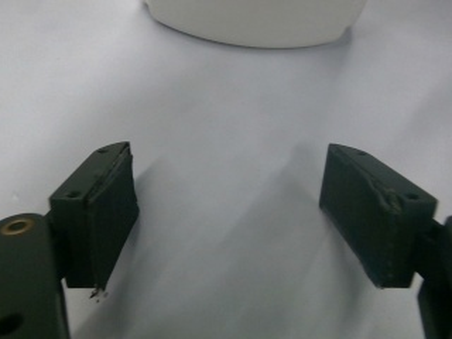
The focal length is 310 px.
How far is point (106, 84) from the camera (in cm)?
13.0
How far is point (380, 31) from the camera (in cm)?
14.9
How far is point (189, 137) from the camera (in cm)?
11.9
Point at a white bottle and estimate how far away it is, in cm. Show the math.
Position in the image: (256, 21)
Opposite edges: (161, 24), (353, 24)
Span in pixels = 353 - 161 = 192 px
Real span: about 9.4 cm
Depth = focal length * real span / span in pixels = 310 * 9.4 / 192 = 15.2 cm
